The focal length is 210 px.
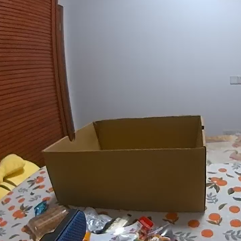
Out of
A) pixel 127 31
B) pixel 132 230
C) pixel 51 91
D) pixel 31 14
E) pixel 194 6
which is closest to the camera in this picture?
pixel 132 230

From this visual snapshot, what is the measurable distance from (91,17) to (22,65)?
1.487 metres

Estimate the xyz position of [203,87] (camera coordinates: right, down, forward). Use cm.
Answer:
(86.2, -36.7, 206.4)

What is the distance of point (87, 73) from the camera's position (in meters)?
2.440

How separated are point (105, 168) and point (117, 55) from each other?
82.75 inches

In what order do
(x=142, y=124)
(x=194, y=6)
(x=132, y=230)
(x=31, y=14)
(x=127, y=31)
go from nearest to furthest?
(x=132, y=230)
(x=142, y=124)
(x=31, y=14)
(x=194, y=6)
(x=127, y=31)

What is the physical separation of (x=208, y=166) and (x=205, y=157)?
225mm

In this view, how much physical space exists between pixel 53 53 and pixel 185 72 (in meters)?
1.361

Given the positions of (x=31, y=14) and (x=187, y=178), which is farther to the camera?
(x=31, y=14)

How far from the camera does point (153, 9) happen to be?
80.59 inches

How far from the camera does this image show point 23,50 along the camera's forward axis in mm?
1112

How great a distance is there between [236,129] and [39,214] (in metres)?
2.215

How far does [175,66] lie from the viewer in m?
2.112

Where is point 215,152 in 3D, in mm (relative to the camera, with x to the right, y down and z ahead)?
(611, 201, 1225)

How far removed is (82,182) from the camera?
0.374 m

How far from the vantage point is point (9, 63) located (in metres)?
1.013

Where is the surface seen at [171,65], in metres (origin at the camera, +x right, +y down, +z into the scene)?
(0.517, -0.601, 2.124)

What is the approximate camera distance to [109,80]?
2.374m

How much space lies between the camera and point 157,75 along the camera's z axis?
7.192 feet

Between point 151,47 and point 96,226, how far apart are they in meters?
2.111

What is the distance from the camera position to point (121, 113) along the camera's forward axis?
95.02 inches

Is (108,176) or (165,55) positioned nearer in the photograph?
(108,176)

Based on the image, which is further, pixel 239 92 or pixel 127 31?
pixel 127 31
